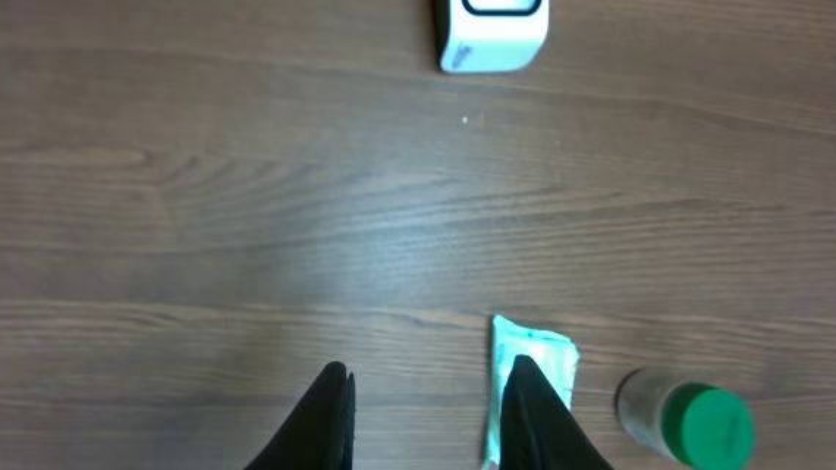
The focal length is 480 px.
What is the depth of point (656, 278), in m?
0.47
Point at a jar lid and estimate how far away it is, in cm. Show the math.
Pixel: (709, 432)
Edge pixels: (664, 418), (753, 442)
Span in pixels = √((753 − 664)² + (442 − 418)²) = 92 px
Physical span ≈ 7.3 cm
Distance from the camera = focal length × physical span / span in pixels = 480 × 7.3 / 92 = 38.1 cm
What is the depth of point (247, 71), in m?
0.41
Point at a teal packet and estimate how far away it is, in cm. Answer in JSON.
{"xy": [546, 347], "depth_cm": 42.1}
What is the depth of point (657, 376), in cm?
42.5
